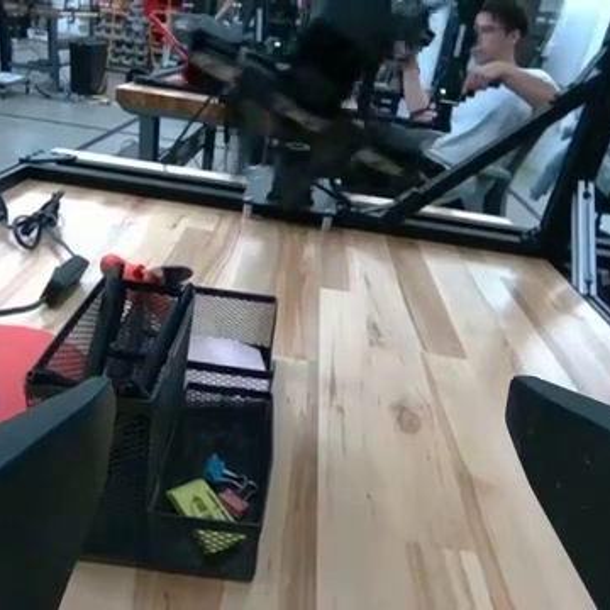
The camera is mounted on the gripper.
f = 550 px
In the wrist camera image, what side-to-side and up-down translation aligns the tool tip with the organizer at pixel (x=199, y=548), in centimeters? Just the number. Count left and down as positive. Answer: [5, 14]
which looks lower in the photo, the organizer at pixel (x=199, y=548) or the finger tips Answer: The organizer at pixel (x=199, y=548).
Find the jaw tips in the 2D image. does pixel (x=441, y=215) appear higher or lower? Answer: Higher.
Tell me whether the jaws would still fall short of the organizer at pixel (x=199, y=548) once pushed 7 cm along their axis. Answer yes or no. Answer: Yes.
